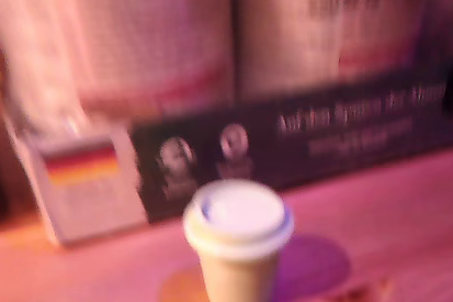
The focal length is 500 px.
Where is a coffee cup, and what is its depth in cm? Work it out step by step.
Pixel: (238, 225)
Opposite edges: (184, 231), (277, 262)
Size in the image = sqrt((277 - 184)^2 + (262 - 231)^2) = 98 px
Physical size ≈ 3.3 cm
Depth = focal length * physical size / size in the image = 500 * 3.3 / 98 = 16.8 cm
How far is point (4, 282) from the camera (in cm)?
20.3
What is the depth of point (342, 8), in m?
0.20
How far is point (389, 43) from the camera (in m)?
0.22
